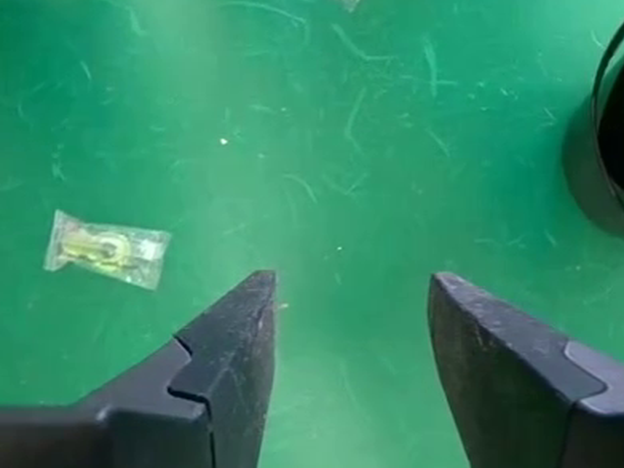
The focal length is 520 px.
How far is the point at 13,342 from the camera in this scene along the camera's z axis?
1.111ft

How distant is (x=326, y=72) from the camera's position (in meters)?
0.343

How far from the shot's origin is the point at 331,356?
0.328 meters

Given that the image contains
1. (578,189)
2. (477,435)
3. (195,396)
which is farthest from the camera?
(578,189)

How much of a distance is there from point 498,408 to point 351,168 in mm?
268

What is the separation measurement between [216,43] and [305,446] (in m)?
0.268

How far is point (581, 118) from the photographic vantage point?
0.320m

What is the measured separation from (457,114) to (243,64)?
0.146 meters

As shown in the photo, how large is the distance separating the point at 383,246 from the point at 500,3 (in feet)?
0.595

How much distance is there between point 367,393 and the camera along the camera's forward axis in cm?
32.5

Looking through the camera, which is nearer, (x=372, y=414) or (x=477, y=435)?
(x=477, y=435)

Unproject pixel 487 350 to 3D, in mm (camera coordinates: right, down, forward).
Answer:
(27, 18, 80)

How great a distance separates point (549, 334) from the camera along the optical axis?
0.251ft

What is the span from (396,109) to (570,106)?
113mm

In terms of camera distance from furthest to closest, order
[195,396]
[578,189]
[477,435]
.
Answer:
[578,189] → [477,435] → [195,396]

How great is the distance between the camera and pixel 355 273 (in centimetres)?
33.1

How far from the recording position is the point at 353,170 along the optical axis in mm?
337

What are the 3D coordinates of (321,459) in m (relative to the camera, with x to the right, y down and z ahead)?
(0.006, 0.138, 0.324)

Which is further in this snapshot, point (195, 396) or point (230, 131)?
point (230, 131)

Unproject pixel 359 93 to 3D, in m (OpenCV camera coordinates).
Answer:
(0.032, -0.093, 0.340)

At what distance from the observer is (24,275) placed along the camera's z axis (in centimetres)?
34.2

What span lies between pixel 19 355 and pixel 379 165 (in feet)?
0.860

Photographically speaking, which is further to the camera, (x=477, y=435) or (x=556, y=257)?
(x=556, y=257)
